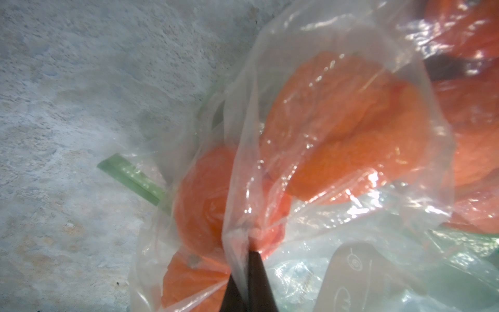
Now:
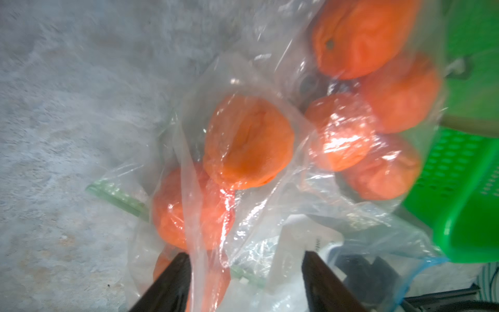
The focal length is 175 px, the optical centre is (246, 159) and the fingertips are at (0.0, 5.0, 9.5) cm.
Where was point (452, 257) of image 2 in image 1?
out of view
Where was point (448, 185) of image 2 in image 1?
out of view
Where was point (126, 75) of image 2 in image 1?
[163, 20]
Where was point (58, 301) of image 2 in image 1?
[60, 294]
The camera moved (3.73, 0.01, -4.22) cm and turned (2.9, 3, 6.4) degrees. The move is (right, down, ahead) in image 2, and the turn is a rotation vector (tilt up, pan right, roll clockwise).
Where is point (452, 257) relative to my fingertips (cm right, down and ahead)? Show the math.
In image 1: out of view, so can't triangulate
Depth ≈ 19.0 cm
Right of the camera ≈ 22.5 cm
Down from the camera ≈ 10.0 cm
From the fingertips = (right, down, depth) − fingertips = (22.5, 10.0, 19.0) − (0.0, 5.0, 9.5) = (22.5, 5.0, 9.5) cm
Between the fingers? no
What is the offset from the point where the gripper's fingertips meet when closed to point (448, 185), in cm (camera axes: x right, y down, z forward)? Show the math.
In image 1: out of view, so can't triangulate
Depth ≈ 18.2 cm
Right of the camera = (x − centre x) × depth / focal length = (448 − 246) × 18.2 / 175 = 21.0 cm
Down from the camera = (y − centre y) × depth / focal length = (185 − 159) × 18.2 / 175 = 2.7 cm
From the fingertips = (right, down, depth) − fingertips = (21.0, 2.7, 18.2) − (0.0, 5.0, 9.5) = (21.0, -2.3, 8.7) cm
Between the fingers? no
